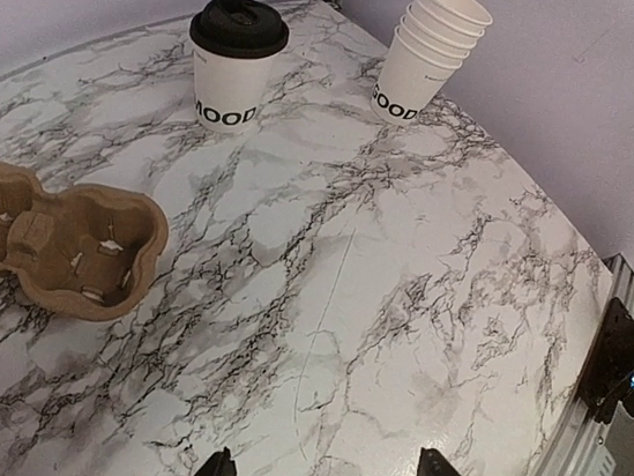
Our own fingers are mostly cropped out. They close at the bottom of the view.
What lateral and vertical jog brings the TCP onto the line toward the black lid at (x=237, y=25), in centimeters? Answer: left 7.4 cm, up 15.6 cm
What lateral and vertical jog brings the TCP onto the line toward the paper cup at (x=411, y=77), in centimeters? Answer: right 9.9 cm, up 11.7 cm
In the approach direction, what's the distance between the fingertips and the black lid at (x=237, y=25), in centimeters? Answer: 27.7 cm
In gripper-forward terms, how far away is the paper cup at (x=411, y=77) from the tips, in centimeters? Answer: 39.1 cm
